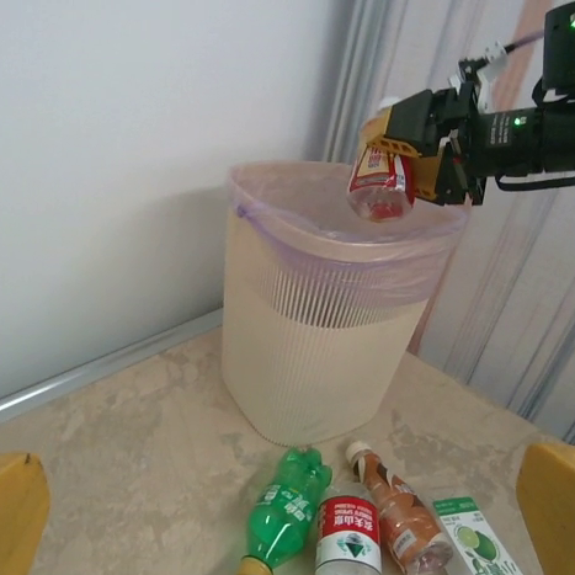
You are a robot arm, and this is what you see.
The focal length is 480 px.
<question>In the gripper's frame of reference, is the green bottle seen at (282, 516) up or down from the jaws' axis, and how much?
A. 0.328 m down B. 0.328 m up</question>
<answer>A</answer>
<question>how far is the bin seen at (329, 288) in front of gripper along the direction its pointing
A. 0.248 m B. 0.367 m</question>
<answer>B</answer>
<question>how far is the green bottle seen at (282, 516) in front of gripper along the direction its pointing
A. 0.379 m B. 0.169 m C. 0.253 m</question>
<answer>C</answer>
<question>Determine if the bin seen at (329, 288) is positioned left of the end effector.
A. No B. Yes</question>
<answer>A</answer>
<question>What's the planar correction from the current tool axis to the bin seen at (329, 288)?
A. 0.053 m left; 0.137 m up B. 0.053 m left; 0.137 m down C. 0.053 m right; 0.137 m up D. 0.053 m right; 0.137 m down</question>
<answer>D</answer>
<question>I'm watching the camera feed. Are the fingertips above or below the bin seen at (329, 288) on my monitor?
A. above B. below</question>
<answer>B</answer>
